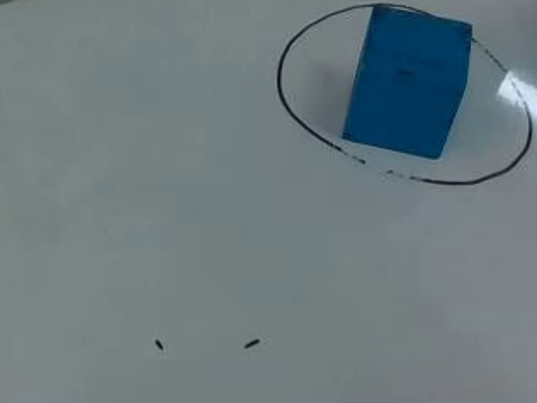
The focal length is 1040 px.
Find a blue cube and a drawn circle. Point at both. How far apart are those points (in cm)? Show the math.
Blue cube: at (413, 63), depth: about 49.8 cm
Drawn circle: at (488, 143), depth: about 54.1 cm
Offset in the image plane: about 6.1 cm
Depth offset = 54.1 - 49.8 = 4.3 cm
Distance = sqrt(offset in the image plane^2 + depth offset^2) = sqrt(6.1^2 + 4.3^2) = 7.5 cm
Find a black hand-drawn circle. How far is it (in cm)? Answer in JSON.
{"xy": [330, 143], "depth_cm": 53.7}
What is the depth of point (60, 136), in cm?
53.3
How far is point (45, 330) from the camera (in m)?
0.456
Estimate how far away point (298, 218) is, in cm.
50.2
